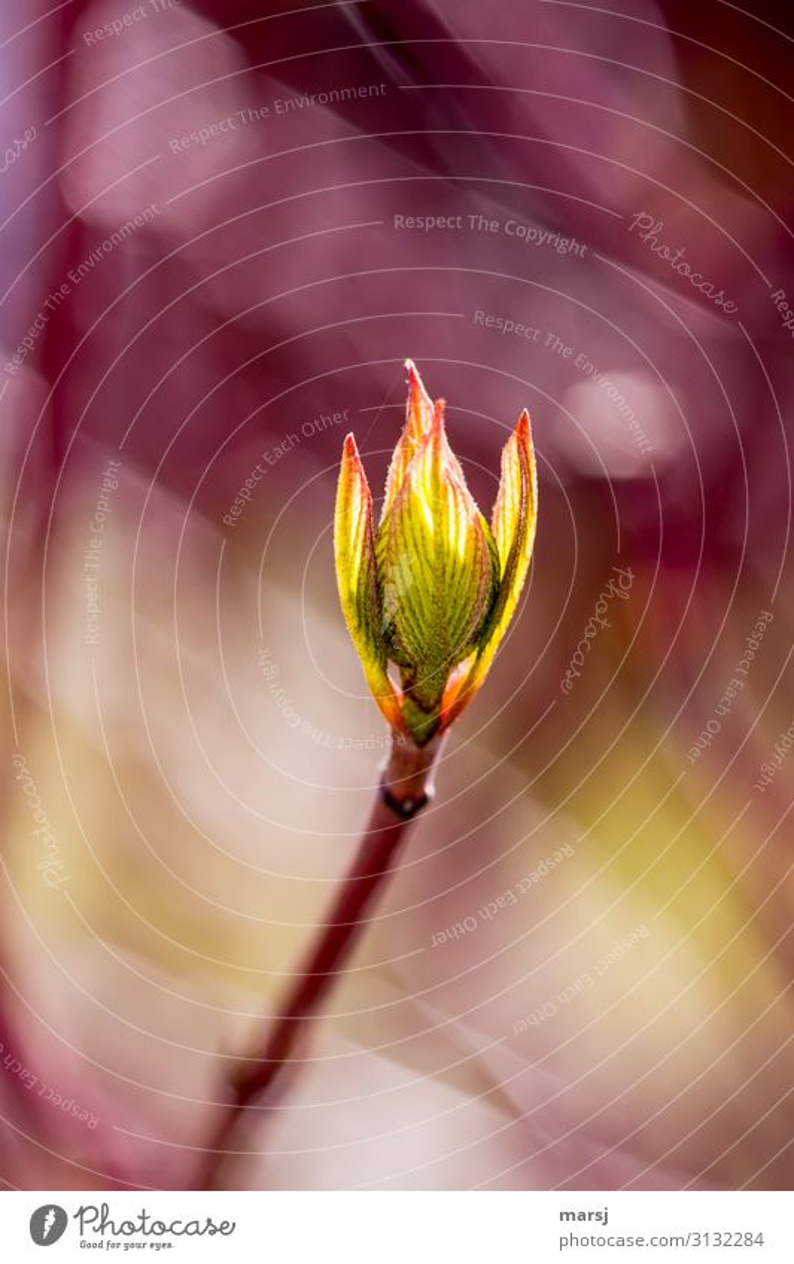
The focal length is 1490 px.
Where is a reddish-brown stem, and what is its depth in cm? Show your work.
Pixel: (326, 947)
Endpoints: (206, 1188), (434, 742)
Span in pixels = √((434 - 206)² + (1188 - 742)²) = 501 px
Real span ≈ 2.7 cm
Distance = focal length × real span / span in pixels = 1490 × 2.7 / 501 = 8.0 cm
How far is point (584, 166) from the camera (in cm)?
10.4
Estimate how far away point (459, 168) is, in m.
0.104
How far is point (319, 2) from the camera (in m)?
0.100
